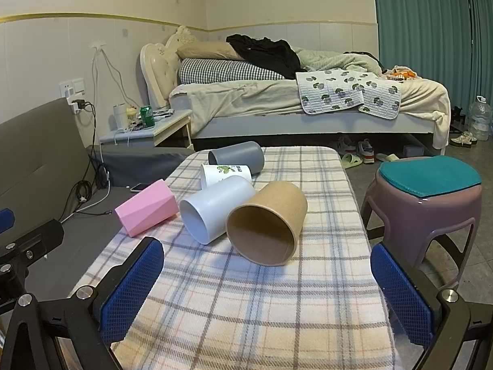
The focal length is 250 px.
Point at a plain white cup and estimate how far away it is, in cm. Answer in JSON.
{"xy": [206, 209], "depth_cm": 31.4}
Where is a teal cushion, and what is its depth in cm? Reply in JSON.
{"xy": [440, 174], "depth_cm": 53.7}
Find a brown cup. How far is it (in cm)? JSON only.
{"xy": [264, 227], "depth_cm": 35.0}
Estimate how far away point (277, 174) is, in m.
0.524
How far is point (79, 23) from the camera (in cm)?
85.5
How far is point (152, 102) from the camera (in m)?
1.617
